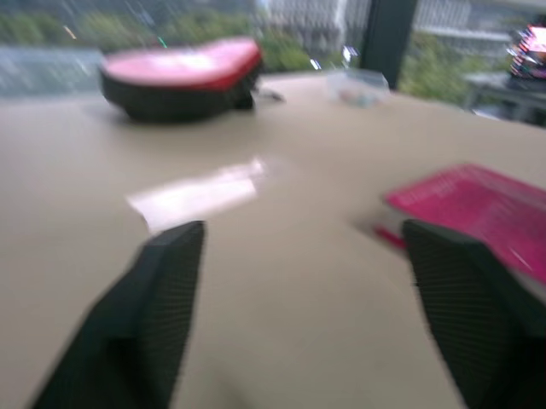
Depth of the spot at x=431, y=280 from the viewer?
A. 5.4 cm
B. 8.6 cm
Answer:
B
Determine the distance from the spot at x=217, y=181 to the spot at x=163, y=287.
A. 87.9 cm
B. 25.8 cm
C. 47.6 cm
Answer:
B
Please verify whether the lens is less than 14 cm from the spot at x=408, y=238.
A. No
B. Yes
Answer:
B
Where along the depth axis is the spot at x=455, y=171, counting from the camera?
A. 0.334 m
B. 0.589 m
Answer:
A
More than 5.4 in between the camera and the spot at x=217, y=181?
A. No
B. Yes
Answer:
B
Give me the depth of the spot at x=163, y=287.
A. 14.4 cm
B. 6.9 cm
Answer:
B
